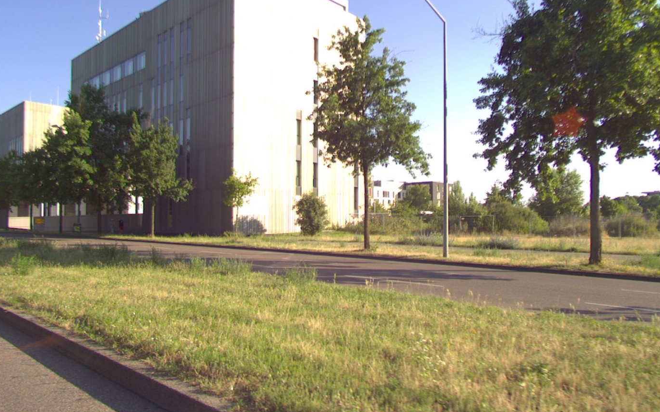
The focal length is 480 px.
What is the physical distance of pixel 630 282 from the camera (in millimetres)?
13427

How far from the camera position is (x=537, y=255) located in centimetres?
2246

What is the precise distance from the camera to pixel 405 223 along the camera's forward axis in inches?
2184

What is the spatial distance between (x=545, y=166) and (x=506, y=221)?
1173 inches

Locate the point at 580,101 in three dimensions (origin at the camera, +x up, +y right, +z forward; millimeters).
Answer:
(3287, 8109, 15544)

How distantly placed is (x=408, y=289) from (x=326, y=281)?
7.24 feet

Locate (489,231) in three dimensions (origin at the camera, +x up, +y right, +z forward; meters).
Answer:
(-2.35, 15.33, 46.06)

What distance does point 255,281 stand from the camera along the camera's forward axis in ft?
31.7

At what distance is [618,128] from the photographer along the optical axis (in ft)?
47.8

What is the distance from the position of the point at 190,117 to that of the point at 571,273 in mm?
38322

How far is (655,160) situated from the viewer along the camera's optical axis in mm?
15773

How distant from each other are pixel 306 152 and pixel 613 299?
38.5m

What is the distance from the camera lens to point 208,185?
4312 centimetres

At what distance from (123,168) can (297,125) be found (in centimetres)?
1626

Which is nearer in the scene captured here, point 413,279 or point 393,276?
point 413,279

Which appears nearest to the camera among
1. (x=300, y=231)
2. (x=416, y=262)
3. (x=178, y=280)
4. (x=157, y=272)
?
(x=178, y=280)

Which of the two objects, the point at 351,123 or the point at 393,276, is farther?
the point at 351,123

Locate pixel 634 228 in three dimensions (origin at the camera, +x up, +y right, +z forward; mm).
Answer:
(-2247, 30740, 48449)

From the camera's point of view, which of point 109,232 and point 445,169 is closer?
point 445,169

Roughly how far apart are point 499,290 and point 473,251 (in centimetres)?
1452

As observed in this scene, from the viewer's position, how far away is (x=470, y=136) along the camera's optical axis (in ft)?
63.2

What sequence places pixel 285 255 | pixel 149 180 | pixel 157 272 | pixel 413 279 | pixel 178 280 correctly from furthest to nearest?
pixel 149 180, pixel 285 255, pixel 413 279, pixel 157 272, pixel 178 280

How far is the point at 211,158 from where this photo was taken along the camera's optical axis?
4289 centimetres
